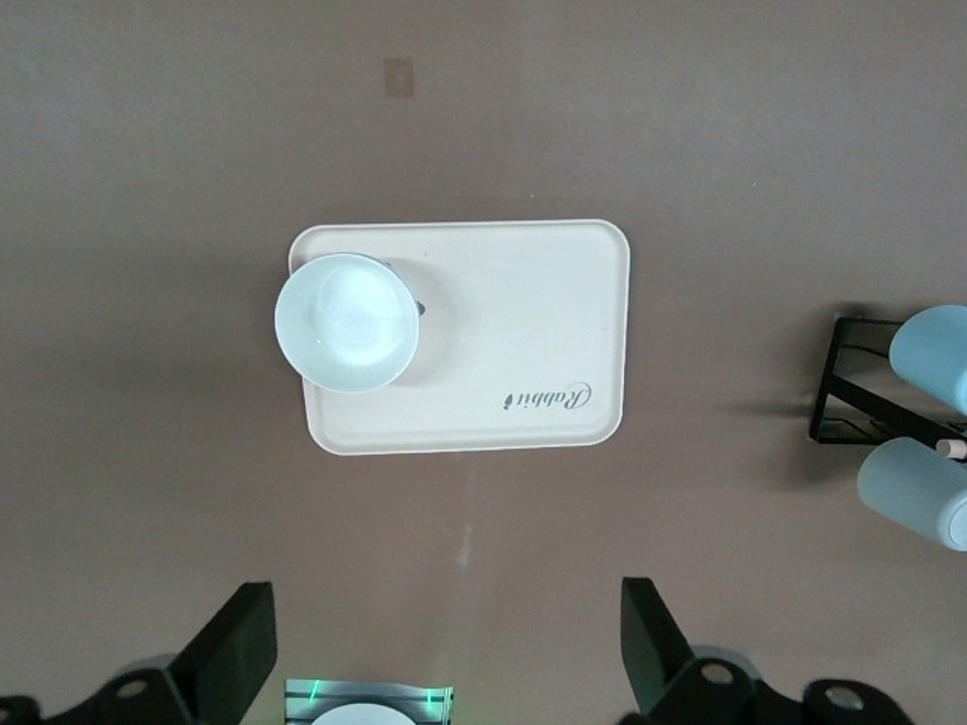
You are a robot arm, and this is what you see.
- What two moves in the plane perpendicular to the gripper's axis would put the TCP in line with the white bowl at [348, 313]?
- 11.6 centimetres left, 8.0 centimetres up
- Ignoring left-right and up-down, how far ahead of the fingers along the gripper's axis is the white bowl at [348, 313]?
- about 37.0 centimetres
